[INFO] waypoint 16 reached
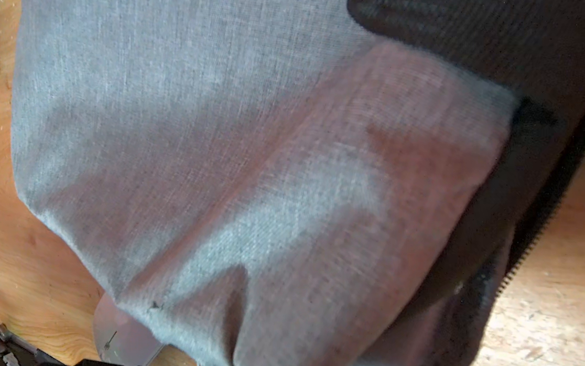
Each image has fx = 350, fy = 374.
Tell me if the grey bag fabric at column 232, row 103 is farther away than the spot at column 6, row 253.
nope

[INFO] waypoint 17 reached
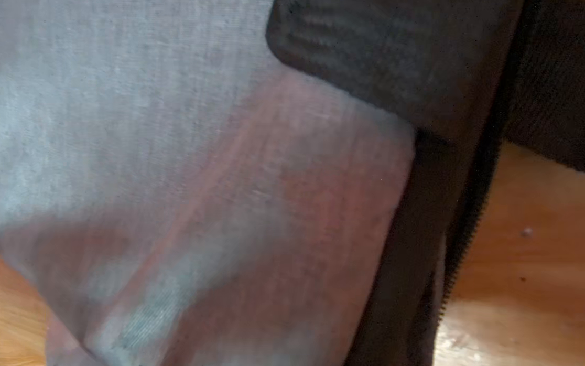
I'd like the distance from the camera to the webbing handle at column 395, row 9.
about 8.2 cm

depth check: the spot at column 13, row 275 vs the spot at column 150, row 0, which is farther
the spot at column 13, row 275

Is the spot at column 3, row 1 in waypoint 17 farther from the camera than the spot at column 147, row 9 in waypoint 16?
yep

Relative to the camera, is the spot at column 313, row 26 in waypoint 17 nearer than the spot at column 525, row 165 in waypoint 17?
yep

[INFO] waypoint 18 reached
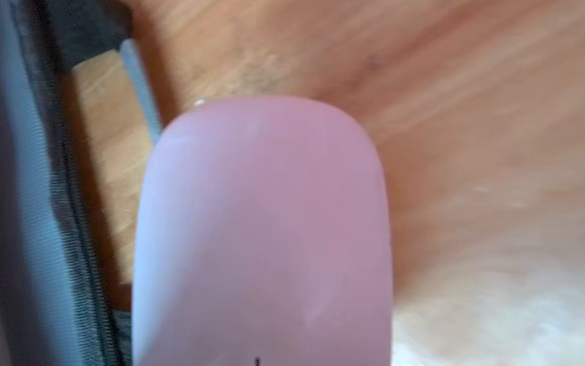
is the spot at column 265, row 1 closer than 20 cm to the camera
yep

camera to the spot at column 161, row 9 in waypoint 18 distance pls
about 15.1 cm

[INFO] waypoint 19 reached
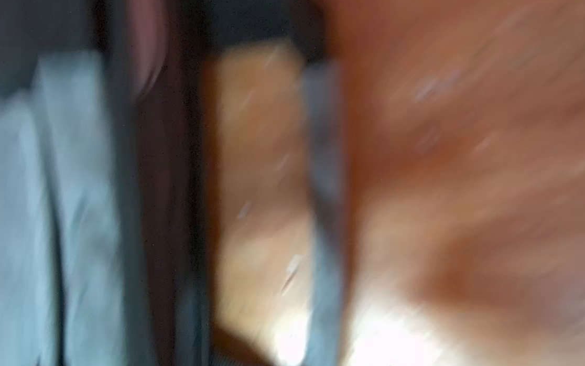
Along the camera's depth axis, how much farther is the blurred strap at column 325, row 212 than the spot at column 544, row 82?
about 2.7 cm

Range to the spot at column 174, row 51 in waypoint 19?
about 12.0 cm

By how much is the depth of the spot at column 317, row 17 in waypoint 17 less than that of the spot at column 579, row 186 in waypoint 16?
4.0 cm

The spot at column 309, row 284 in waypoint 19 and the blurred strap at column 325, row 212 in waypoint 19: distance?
about 2.8 cm

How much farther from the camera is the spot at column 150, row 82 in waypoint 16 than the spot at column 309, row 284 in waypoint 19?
2.2 cm

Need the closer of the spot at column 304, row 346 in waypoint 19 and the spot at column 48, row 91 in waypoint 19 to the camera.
the spot at column 48, row 91 in waypoint 19

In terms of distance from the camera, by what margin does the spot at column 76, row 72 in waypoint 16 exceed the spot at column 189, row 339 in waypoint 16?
about 6.2 cm

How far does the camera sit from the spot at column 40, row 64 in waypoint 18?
about 16.0 cm

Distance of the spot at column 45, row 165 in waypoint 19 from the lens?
about 12.4 cm

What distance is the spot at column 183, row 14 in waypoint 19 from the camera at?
about 12.1 cm

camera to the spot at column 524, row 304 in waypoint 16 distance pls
about 14.1 cm

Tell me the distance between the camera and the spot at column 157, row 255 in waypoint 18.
about 6.8 cm

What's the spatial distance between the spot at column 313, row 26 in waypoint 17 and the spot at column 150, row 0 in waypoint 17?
about 7.7 cm

